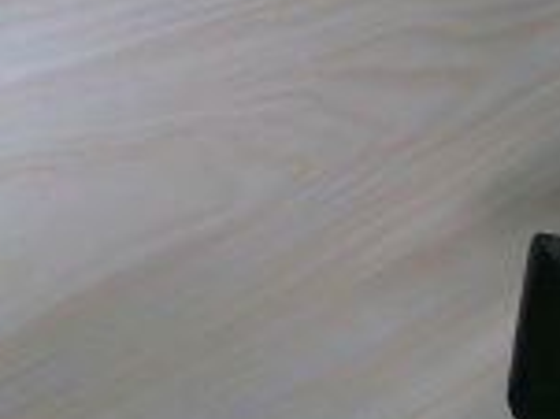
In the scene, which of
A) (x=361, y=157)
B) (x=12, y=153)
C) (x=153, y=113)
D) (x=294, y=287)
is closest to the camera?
(x=12, y=153)

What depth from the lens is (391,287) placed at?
0.990ft

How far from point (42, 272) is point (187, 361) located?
0.181ft

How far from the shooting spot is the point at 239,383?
26.2 centimetres

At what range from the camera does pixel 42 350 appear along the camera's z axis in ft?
0.741

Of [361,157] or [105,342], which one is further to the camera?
[361,157]

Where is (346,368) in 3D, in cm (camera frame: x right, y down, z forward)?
(2.2, 5.5, 28.7)

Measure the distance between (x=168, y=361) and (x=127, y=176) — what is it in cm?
5.9

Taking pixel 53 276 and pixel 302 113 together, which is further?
pixel 302 113

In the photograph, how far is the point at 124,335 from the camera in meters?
0.241

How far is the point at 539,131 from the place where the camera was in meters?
0.354

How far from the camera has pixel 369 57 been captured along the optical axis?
30.8 cm

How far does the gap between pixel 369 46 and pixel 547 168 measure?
98mm

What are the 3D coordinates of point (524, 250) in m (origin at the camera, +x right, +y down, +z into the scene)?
(0.094, 0.016, 0.341)

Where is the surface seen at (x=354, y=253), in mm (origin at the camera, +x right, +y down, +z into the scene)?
(25, 16, 294)

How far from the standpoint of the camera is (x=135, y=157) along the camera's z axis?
250mm

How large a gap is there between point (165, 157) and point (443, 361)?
133 millimetres

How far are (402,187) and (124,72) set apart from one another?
115 millimetres

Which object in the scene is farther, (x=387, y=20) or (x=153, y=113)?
(x=387, y=20)

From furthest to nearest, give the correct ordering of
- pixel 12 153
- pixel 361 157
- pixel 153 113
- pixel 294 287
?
pixel 361 157, pixel 294 287, pixel 153 113, pixel 12 153

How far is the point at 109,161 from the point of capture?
245 mm

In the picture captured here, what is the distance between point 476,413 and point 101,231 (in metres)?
0.164

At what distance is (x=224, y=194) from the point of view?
0.267m
